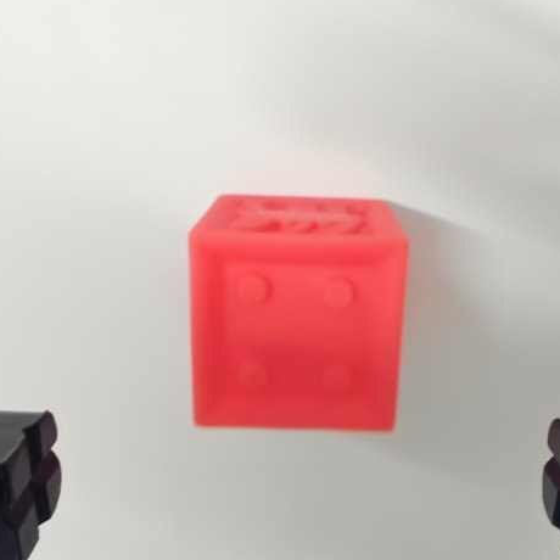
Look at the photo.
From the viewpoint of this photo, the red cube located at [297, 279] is 15.4 centimetres away.
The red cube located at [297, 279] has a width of 5.3 centimetres.
